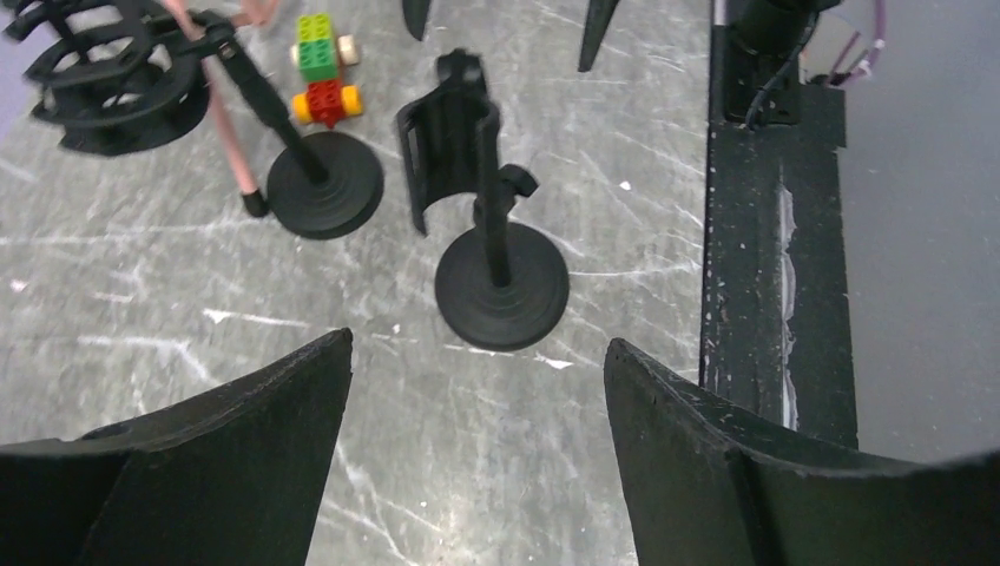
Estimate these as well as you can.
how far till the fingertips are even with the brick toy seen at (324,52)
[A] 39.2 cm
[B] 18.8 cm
[A] 39.2 cm
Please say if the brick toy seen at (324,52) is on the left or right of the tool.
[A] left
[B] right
[A] left
